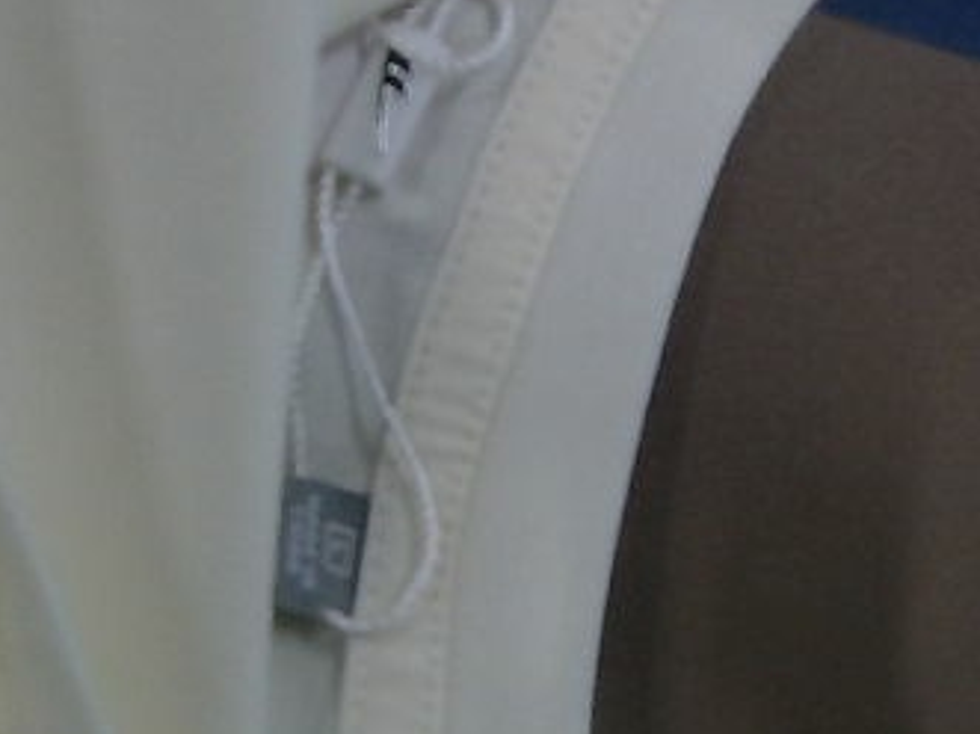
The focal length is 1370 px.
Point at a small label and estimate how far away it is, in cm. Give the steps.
Position in the image: (327, 519)
Endpoints: (311, 618), (328, 486)
Apparent span = √((328 - 311)² + (618 - 486)²) = 133 px
Actual span ≈ 1.5 cm
Distance = focal length · actual span / apparent span = 1370 · 1.5 / 133 = 15.5 cm
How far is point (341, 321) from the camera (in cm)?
15.3
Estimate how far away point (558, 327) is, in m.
0.160
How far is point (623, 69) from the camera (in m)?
0.161
